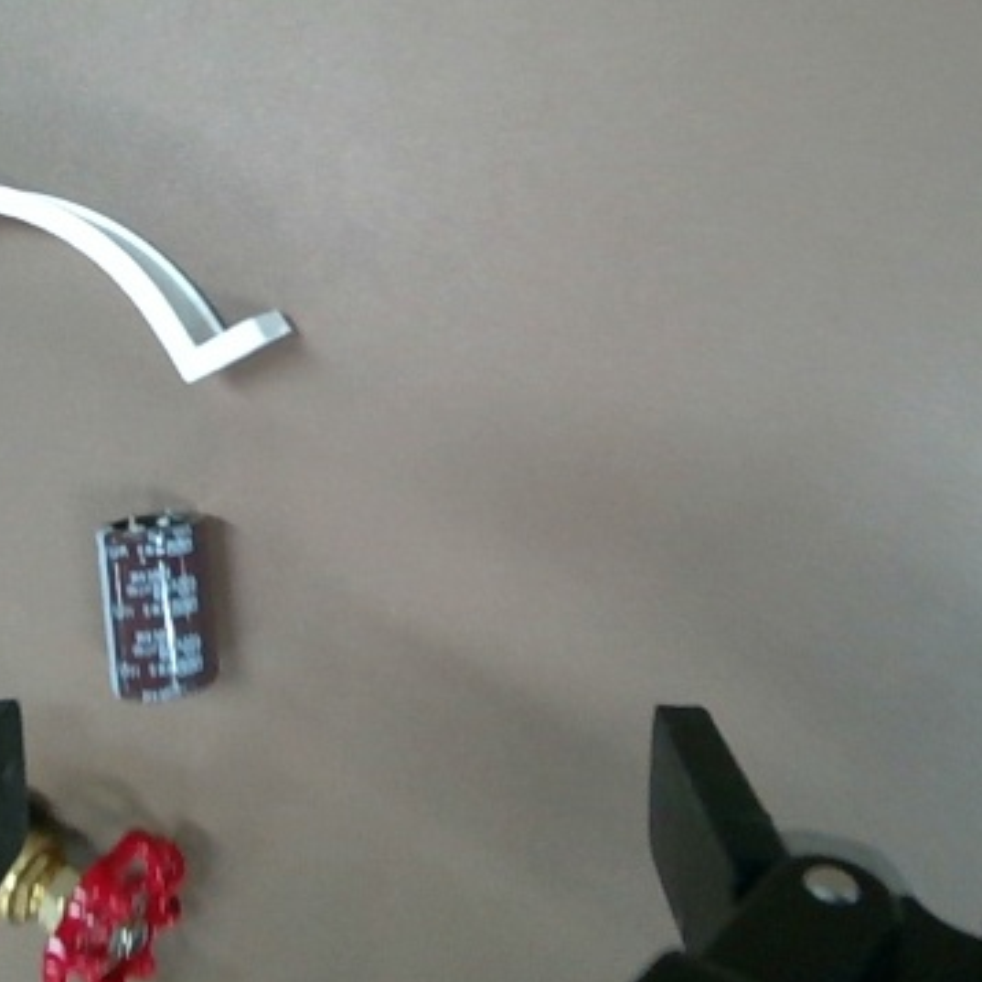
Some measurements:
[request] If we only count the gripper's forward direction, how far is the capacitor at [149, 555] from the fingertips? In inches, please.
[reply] Around 5 inches
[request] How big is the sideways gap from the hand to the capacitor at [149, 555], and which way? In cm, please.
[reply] Left by 6 centimeters
